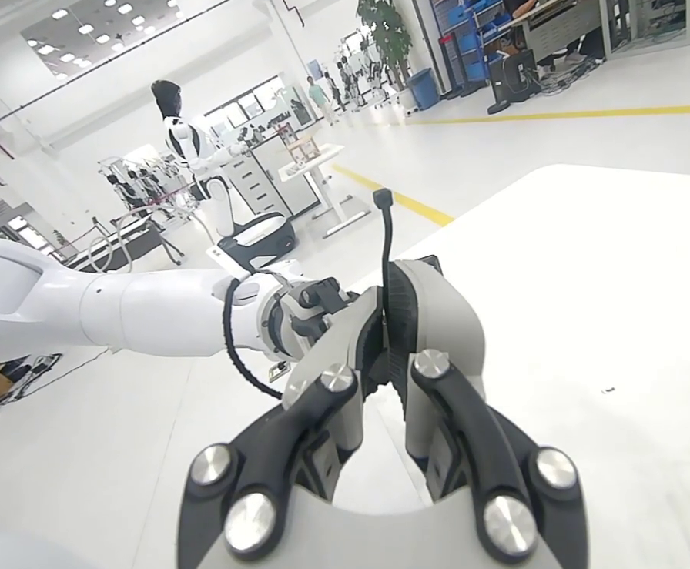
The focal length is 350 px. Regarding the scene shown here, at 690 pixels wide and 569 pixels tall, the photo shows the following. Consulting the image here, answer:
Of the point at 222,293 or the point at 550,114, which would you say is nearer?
the point at 222,293

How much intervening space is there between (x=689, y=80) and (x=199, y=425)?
3655 mm

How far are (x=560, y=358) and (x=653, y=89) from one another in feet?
9.893

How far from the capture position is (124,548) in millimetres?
1433

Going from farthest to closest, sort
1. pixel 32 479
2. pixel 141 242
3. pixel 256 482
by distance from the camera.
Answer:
1. pixel 141 242
2. pixel 32 479
3. pixel 256 482

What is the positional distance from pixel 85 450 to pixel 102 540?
86.6cm

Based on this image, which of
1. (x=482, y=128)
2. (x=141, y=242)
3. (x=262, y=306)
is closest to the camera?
(x=262, y=306)

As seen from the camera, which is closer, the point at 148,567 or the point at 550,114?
the point at 148,567

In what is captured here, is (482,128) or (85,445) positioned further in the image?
(482,128)

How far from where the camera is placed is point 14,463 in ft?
8.459

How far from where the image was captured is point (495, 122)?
127.90 inches

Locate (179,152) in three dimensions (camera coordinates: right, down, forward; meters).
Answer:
(-1.207, -0.993, 2.717)

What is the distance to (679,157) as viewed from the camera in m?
1.519

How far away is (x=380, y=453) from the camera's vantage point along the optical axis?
0.391m

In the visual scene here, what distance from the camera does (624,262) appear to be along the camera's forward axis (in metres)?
0.407

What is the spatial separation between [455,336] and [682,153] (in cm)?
231.9

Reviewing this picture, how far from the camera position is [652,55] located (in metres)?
2.593

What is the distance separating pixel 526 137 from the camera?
8.557 ft

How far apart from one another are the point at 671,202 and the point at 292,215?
3.628m

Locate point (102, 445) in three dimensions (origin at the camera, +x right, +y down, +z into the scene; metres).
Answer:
(-1.361, 0.920, 2.164)

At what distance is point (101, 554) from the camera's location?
4.847 ft

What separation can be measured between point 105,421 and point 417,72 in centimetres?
523.8

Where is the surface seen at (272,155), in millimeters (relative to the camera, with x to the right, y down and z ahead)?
(-702, -1305, 3543)
